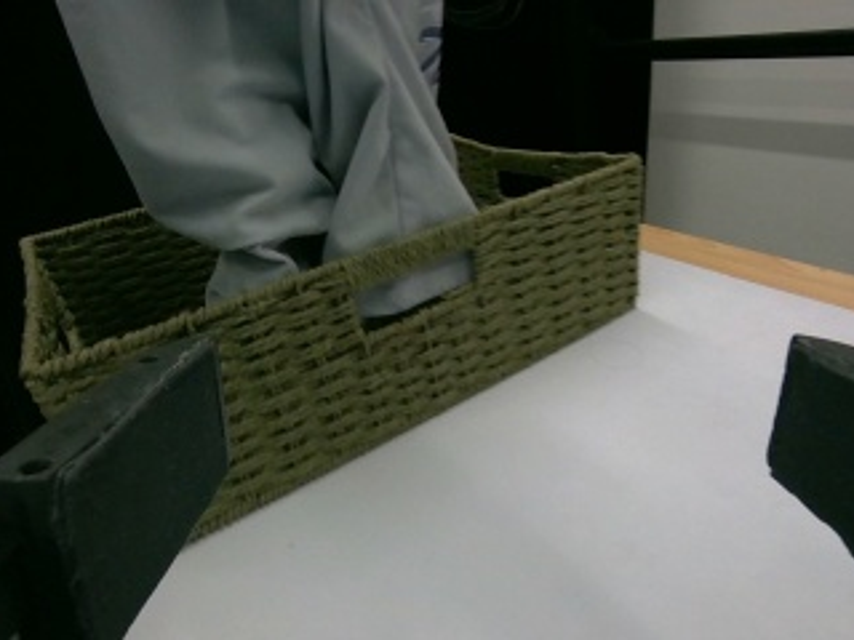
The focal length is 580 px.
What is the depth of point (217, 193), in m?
0.28
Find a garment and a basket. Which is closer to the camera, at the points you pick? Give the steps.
Garment: at (262, 97), depth: about 28.7 cm
Basket: at (334, 385), depth: about 32.2 cm
Compare the depths: 28.7 < 32.2
Closer: garment
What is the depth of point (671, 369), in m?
0.38
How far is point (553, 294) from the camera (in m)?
0.40
